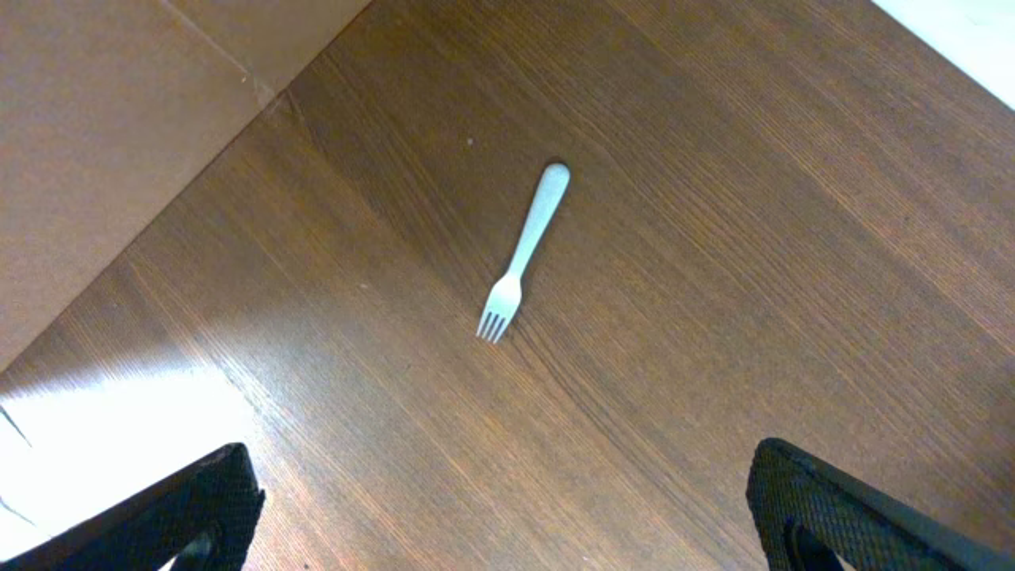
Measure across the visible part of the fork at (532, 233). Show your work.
True size ~ 16.4 cm
Opposite edges: (486, 340), (563, 165)
Apparent size = sqrt((563 - 486)**2 + (340 - 165)**2) = 191 px
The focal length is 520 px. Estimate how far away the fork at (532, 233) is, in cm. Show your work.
Distance = focal length * true size / apparent size = 520 * 16.4 / 191 = 44.6 cm
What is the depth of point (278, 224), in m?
0.47
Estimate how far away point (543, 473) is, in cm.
42.1
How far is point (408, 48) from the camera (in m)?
0.47
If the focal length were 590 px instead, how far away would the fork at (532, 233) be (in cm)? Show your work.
Distance = focal length * true size / apparent size = 590 * 16.4 / 191 = 50.7 cm
